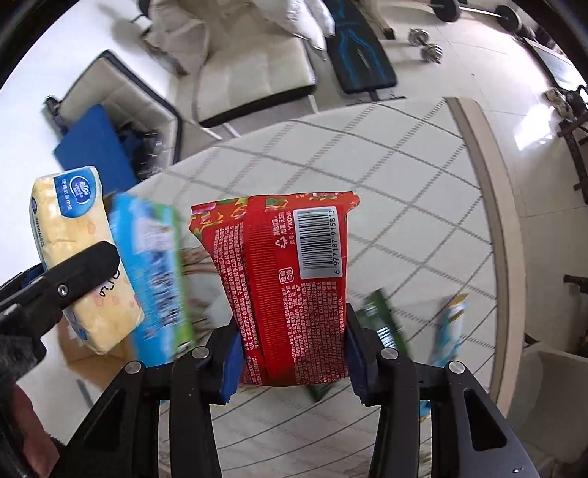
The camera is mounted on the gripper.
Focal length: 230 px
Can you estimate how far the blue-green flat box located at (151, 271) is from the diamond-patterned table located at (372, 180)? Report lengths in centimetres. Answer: 27.5
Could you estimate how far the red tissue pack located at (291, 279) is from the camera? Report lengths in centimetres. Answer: 9.2
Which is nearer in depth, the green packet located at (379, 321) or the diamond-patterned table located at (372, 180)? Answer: green packet
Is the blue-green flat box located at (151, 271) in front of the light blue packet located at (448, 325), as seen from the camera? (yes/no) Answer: no
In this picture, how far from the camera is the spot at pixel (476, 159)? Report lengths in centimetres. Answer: 21.3
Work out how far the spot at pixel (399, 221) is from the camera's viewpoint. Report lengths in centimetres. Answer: 23.7
